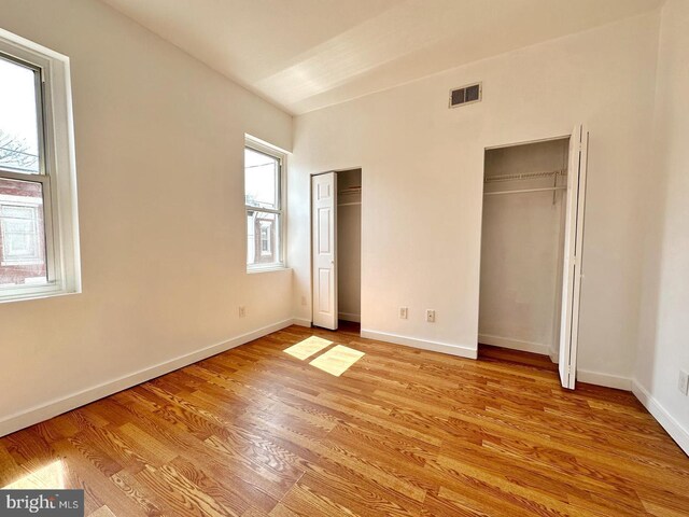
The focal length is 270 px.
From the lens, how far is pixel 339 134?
340 cm

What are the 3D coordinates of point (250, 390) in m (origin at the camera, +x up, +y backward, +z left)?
(-1.06, -2.17, 0.76)

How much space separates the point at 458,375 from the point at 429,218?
5.11 feet

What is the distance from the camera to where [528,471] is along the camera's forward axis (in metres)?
1.40

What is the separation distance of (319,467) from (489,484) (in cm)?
84

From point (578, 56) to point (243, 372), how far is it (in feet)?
12.9

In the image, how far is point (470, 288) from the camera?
274 centimetres

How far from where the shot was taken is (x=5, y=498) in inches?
48.5

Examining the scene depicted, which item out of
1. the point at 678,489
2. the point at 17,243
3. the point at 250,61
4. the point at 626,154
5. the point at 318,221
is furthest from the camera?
the point at 318,221

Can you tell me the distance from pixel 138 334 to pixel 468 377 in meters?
2.84

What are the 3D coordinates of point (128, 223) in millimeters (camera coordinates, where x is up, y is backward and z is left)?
(278, -2154, 1716)

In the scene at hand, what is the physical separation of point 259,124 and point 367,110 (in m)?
1.30

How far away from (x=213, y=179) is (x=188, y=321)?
56.6 inches

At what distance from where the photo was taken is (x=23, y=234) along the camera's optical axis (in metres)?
1.76

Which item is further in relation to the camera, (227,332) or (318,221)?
(318,221)

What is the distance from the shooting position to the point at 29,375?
5.65 feet

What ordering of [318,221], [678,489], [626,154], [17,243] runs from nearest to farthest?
[678,489], [17,243], [626,154], [318,221]

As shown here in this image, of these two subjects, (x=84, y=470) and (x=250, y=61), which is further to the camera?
(x=250, y=61)

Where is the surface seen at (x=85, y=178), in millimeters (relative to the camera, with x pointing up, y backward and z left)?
(569, -1923, 1838)

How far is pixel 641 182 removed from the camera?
210 centimetres

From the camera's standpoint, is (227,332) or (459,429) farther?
(227,332)

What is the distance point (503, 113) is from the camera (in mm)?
2525

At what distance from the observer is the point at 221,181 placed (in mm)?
2861
